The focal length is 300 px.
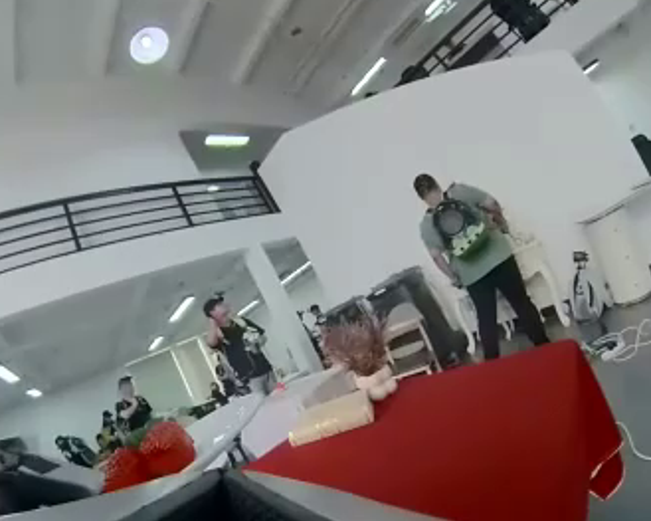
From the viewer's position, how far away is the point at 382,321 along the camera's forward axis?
318.9cm

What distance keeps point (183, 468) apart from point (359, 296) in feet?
12.293

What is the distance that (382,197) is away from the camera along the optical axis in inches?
145.72

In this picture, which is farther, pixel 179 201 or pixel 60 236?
pixel 179 201

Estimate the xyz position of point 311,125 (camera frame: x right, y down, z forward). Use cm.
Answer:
(-12.0, -182.8, 413.3)

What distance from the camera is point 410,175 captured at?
3.458m

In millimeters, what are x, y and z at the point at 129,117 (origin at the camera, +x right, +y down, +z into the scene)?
(-2772, -2359, 3868)

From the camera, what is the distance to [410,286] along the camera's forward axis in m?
3.076

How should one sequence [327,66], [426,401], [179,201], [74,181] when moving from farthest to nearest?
[327,66], [179,201], [74,181], [426,401]

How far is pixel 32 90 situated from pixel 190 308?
4447 millimetres

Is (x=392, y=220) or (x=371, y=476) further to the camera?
(x=392, y=220)

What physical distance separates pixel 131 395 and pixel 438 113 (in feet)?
15.401

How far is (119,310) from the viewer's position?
3413mm

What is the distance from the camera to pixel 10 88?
2680 millimetres

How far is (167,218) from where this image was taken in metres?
3.467

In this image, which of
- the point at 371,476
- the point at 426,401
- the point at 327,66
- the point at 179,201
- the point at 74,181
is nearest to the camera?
the point at 371,476

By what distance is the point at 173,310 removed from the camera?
4546 mm

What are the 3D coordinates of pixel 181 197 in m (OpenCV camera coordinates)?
(-1.908, -0.944, 3.827)

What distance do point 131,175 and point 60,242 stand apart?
4.649 feet

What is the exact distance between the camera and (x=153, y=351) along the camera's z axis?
4969 millimetres

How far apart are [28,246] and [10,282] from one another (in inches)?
22.10

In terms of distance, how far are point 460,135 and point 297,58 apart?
14.926 ft

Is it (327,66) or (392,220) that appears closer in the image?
(392,220)
